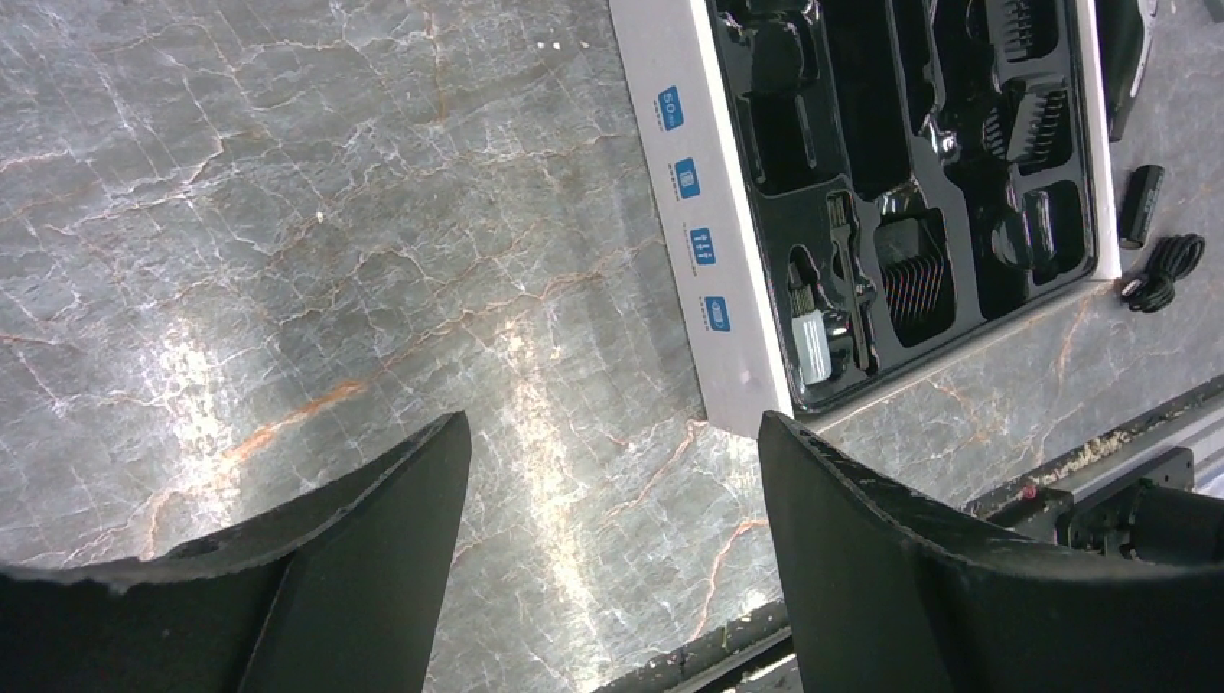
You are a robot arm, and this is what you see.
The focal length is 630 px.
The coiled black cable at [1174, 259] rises 1.7cm from the tabletop.
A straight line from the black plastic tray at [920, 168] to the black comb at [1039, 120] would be 10.2cm long.
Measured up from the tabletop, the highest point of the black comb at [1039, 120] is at 5.4cm.
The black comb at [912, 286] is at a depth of 30.3cm.
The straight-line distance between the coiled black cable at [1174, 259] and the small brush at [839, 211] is 42.2cm.
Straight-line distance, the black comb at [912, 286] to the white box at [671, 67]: 15.8cm.
